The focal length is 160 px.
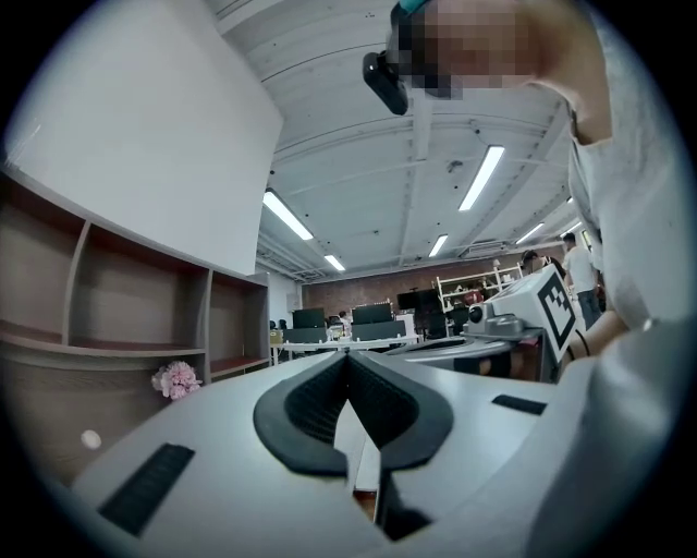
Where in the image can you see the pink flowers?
[175, 379]

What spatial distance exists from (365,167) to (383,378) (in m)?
2.33

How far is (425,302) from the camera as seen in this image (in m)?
4.56

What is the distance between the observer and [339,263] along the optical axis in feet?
14.18

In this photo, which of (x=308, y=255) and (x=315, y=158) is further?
(x=308, y=255)

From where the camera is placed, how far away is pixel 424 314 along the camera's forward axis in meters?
4.46

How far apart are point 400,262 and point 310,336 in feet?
10.70

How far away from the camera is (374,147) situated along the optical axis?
1593mm

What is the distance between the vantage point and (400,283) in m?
4.71

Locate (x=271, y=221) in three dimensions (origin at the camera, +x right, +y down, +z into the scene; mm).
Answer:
(-1356, -999, 2730)

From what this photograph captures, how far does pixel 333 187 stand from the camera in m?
2.19

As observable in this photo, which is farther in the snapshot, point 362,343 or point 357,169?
point 362,343

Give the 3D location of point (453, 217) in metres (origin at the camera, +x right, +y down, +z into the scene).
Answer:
(2.288, -1.284, 3.058)

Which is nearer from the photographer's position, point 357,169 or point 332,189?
point 357,169

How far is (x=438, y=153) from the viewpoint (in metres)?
1.63

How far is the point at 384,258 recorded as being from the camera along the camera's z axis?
458.4 cm

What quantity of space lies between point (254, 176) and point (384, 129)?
1.48 meters

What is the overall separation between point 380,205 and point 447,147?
135.3 centimetres
